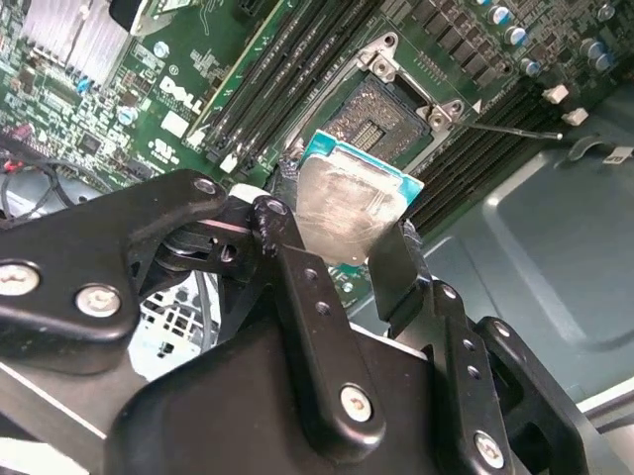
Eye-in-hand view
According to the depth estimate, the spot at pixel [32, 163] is 24.4 centimetres from the camera.
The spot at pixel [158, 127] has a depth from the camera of 23.8 centimetres.
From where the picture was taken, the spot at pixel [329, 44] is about 21.1 centimetres away.
